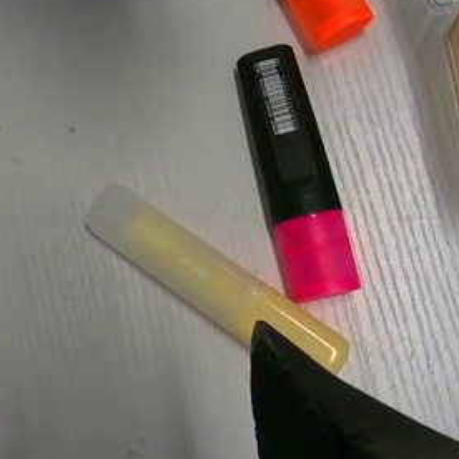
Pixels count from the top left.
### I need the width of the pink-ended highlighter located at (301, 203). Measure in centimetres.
Approx. 2.8 cm

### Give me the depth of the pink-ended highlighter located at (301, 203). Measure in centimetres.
Approx. 25.3 cm

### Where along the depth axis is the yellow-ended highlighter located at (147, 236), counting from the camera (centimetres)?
Approx. 26.2 cm

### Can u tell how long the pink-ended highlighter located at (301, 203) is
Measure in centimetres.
Approx. 10.4 cm

